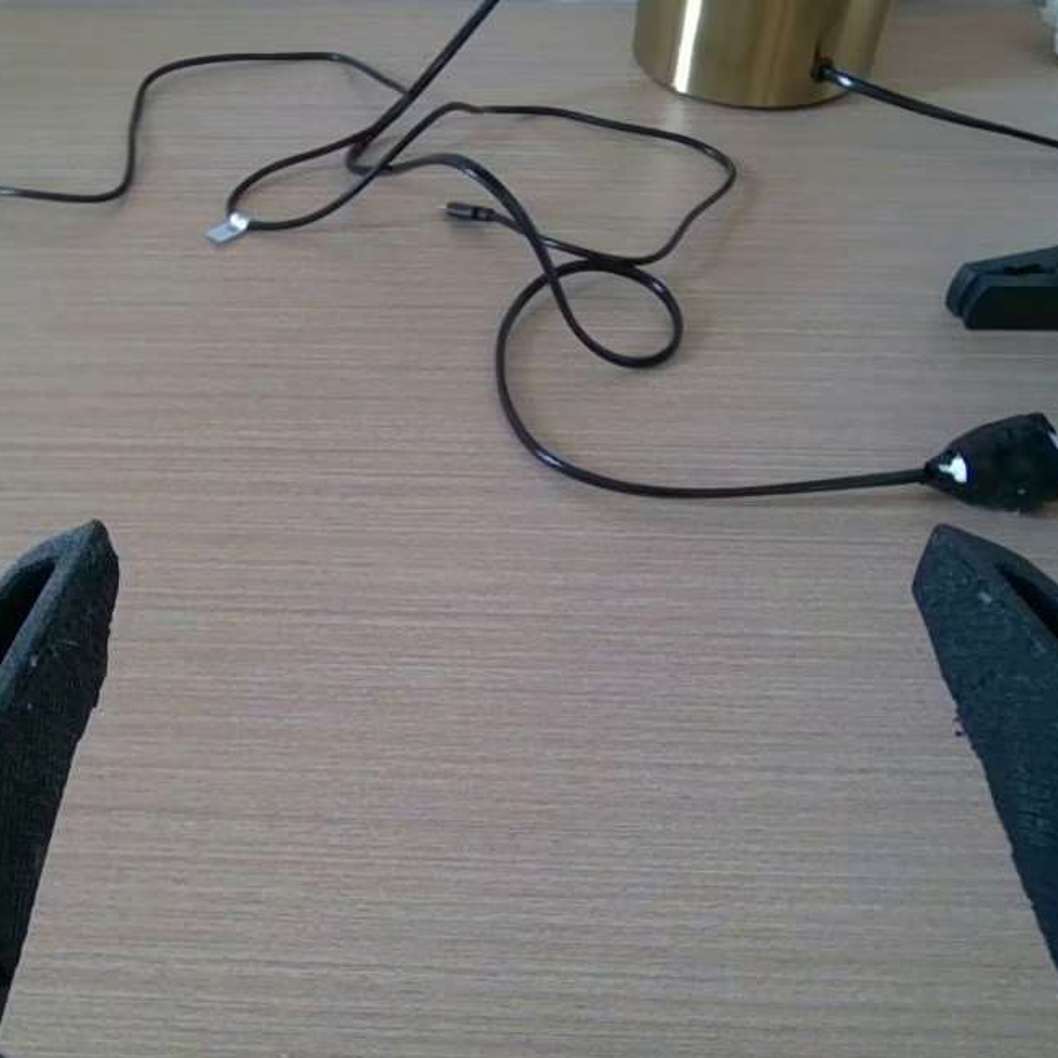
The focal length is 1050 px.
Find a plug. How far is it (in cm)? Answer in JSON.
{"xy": [1013, 466], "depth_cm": 34.0}
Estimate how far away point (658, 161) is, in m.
0.470
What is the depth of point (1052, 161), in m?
0.465
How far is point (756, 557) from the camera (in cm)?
33.9
